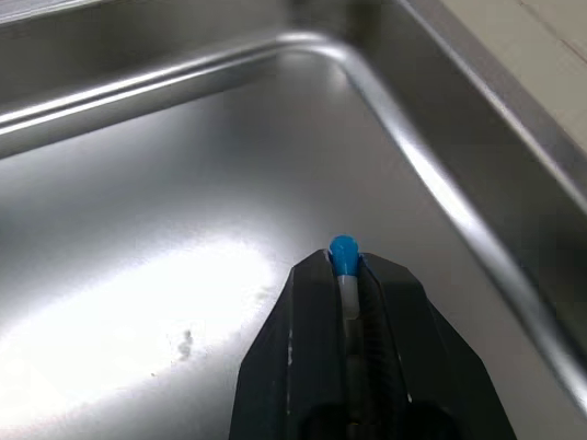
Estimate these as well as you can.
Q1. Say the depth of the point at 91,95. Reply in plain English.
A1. Approximately 5.5 inches.

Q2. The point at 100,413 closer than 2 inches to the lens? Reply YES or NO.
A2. NO

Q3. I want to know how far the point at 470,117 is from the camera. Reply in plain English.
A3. Looks like 4.5 inches.

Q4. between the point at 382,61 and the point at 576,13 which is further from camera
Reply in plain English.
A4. The point at 576,13 sits farther back.

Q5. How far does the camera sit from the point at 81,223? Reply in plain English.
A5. 4.7 inches or so.

